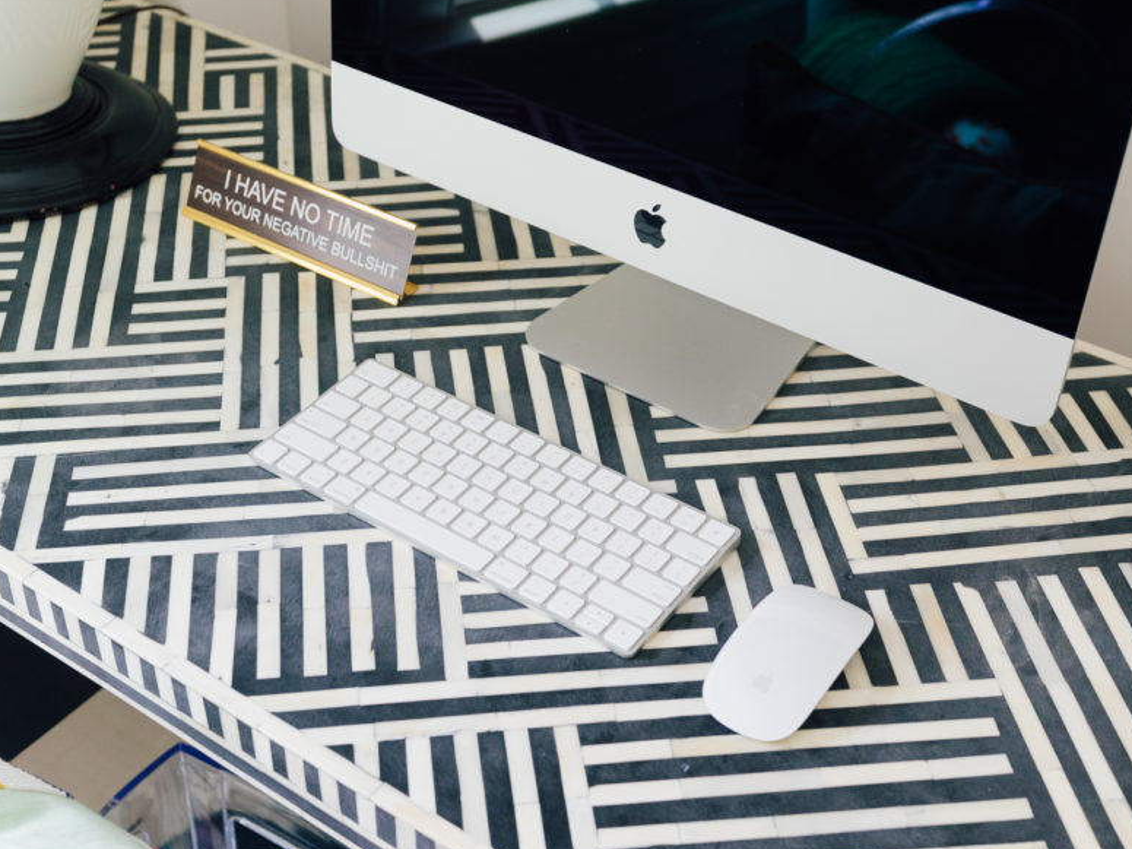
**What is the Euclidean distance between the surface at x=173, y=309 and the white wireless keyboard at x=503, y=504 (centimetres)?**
The distance is about 28.8 cm.

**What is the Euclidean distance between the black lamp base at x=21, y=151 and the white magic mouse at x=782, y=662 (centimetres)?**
The distance is about 66.7 cm.

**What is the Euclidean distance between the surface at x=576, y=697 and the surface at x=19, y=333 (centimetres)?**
The distance is about 45.6 cm.

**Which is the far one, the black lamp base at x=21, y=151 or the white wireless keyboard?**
The black lamp base lies farther out.

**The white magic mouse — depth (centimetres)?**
Estimated at 107.4 cm.

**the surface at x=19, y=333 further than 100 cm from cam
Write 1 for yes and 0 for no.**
1

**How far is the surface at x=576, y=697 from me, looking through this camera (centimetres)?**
I'd say 107.0 cm.

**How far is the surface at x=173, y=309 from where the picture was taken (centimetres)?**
The surface at x=173, y=309 sits about 132.3 cm away.

